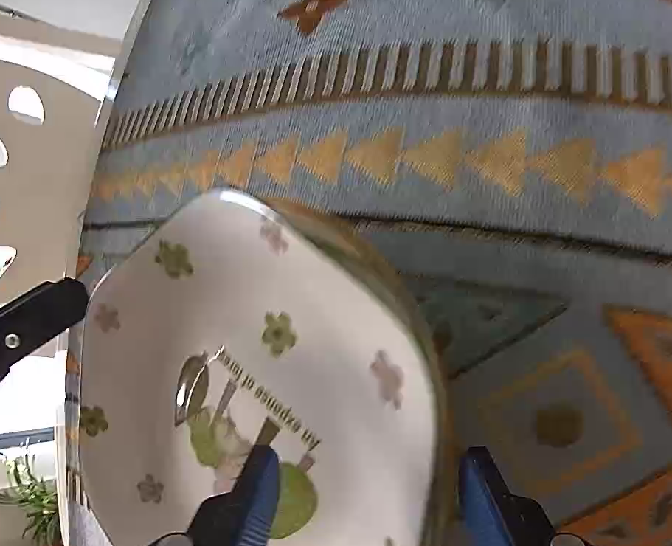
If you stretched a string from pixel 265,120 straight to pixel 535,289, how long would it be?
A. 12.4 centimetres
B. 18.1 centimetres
B
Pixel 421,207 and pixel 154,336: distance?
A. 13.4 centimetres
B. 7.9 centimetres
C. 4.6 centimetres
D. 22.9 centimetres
A
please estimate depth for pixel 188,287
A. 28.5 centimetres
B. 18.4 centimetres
B
